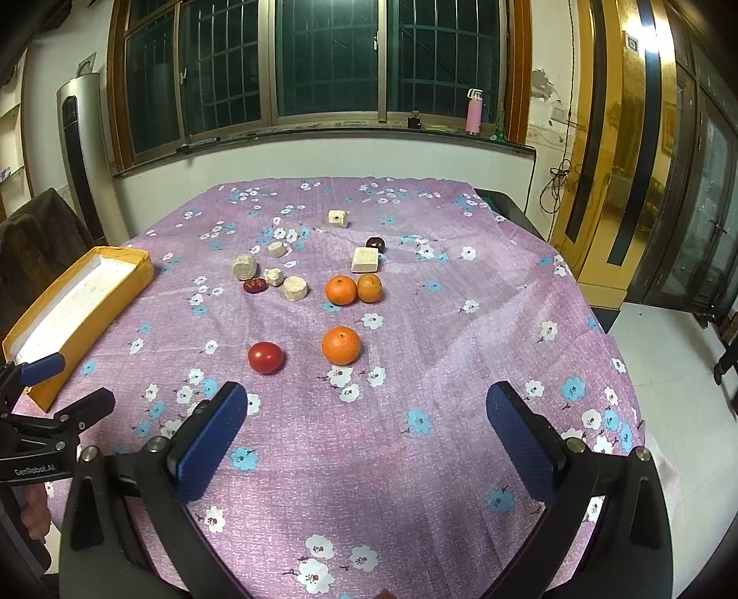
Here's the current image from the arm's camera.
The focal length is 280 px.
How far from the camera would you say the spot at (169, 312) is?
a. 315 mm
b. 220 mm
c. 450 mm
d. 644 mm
a
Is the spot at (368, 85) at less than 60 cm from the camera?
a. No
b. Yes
a
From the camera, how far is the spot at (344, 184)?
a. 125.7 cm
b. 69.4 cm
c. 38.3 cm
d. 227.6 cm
b
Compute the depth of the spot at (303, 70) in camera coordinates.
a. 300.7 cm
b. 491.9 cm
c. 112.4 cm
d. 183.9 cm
c
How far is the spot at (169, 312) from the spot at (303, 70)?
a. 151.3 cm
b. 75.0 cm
a
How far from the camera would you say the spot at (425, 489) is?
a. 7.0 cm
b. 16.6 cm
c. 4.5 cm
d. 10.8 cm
b
